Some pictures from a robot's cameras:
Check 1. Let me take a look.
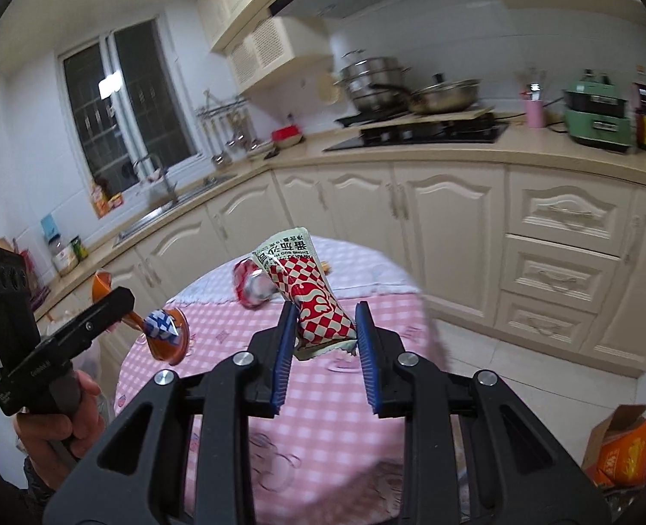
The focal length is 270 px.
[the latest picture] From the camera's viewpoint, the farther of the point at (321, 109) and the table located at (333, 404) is the point at (321, 109).
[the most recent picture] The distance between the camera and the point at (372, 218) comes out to 107.5 cm.
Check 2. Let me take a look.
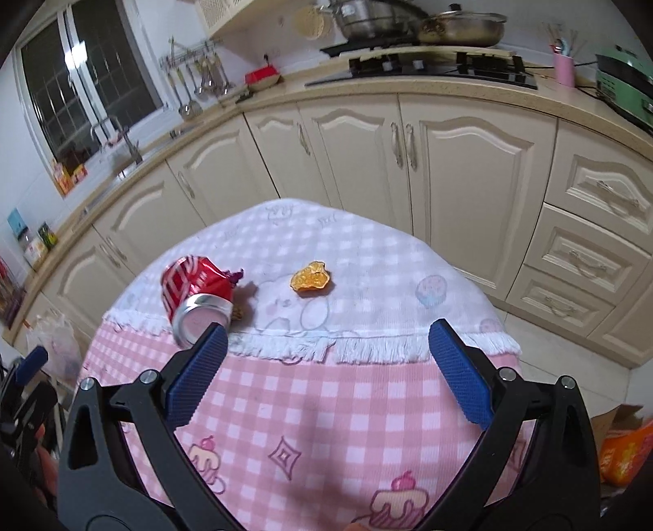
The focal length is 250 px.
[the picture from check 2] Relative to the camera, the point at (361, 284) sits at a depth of 22.1 cm.
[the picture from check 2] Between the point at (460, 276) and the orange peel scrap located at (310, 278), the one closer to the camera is the point at (460, 276).
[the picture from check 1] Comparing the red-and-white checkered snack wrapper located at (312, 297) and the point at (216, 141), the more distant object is the point at (216, 141).
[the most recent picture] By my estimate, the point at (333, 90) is 64.8 cm from the camera.
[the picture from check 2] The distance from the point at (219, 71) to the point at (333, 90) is 122.5 cm.
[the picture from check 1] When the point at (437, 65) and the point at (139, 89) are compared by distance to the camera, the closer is the point at (437, 65).
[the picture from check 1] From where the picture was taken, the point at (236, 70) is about 151.2 cm away.
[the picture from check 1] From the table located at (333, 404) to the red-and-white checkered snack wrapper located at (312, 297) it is 19.3 cm.
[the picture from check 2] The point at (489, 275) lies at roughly 72.9 cm from the camera.
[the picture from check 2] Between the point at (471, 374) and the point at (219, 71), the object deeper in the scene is the point at (219, 71).
